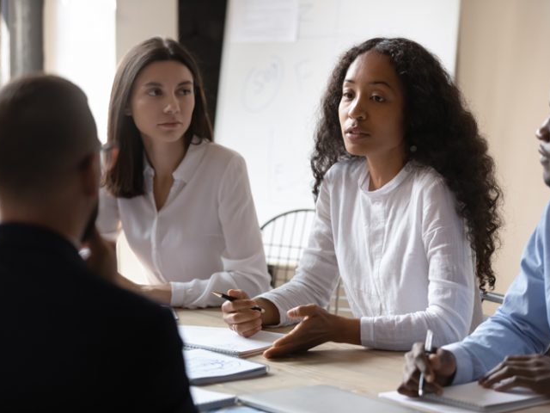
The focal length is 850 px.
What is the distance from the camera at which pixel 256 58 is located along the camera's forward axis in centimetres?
381

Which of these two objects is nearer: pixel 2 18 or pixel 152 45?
pixel 152 45

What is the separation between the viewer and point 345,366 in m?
1.62

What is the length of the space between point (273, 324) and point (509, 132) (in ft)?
5.67

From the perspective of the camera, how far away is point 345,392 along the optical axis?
4.60 ft

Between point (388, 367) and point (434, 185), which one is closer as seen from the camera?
point (388, 367)

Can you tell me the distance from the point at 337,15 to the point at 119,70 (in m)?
1.24

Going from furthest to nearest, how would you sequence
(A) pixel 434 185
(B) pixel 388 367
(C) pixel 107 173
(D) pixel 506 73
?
(D) pixel 506 73 > (C) pixel 107 173 > (A) pixel 434 185 > (B) pixel 388 367

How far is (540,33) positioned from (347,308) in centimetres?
135

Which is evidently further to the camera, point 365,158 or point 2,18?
point 2,18

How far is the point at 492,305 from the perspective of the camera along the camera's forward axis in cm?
334

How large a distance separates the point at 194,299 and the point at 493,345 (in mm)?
890

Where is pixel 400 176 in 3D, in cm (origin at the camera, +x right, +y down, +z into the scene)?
(31, -7, 210)

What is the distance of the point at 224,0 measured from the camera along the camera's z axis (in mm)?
3955

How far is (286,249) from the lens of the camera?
367cm

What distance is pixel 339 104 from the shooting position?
7.31ft

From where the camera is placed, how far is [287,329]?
2002 millimetres

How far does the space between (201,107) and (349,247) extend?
0.78 metres

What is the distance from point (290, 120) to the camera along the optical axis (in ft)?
12.2

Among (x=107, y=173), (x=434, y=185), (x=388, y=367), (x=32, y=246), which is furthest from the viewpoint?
(x=107, y=173)

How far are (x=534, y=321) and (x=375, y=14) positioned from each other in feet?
6.76

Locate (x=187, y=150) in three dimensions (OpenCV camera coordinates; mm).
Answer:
(-274, -177, 2670)

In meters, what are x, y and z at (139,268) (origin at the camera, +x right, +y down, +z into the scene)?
(-0.60, 0.28, 3.77)
